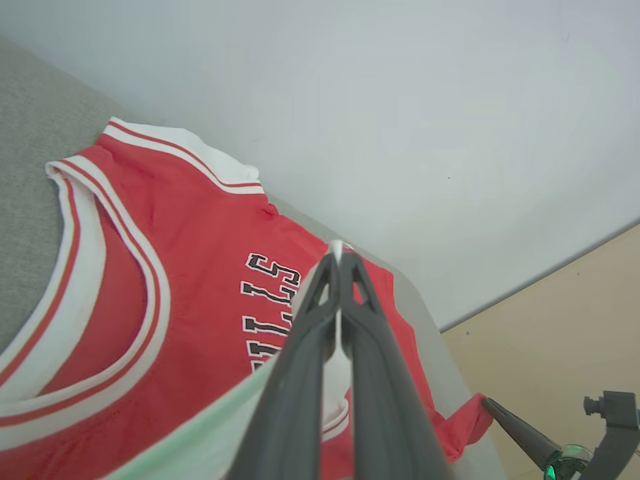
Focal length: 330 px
<question>For this image, determine the depth of point column 415, row 117. Roughly is fine. Reply in plain English.</question>
<answer>Approximately 0.58 m.</answer>
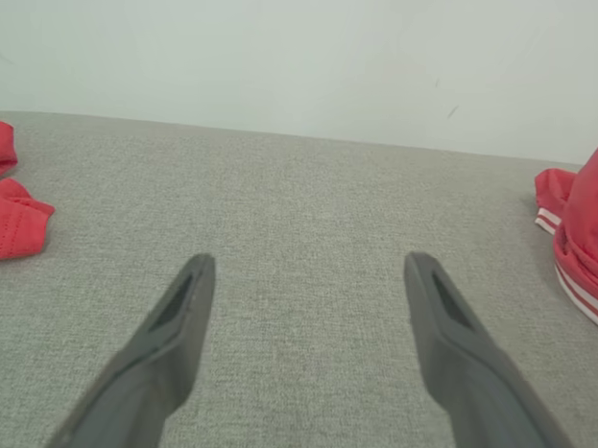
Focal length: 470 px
<question>For this image, determine the depth of point column 58, row 91. Roughly is fine. Reply in plain English.</question>
<answer>Approximately 0.61 m.</answer>
